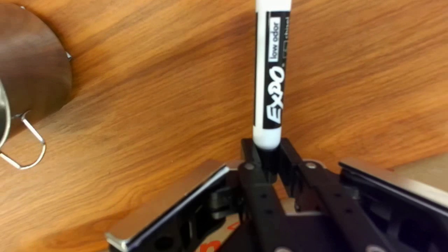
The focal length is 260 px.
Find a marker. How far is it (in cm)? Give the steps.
Position in the image: (274, 86)
Edge pixels: (255, 74), (285, 75)
Size in pixels = sqrt((285 - 255)**2 + (75 - 74)**2) = 30 px
Physical size ~ 1.6 cm
Distance = focal length * physical size / size in pixels = 260 * 1.6 / 30 = 13.9 cm
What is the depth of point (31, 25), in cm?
17.6
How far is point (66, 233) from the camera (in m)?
0.292
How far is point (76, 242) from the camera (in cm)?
29.7
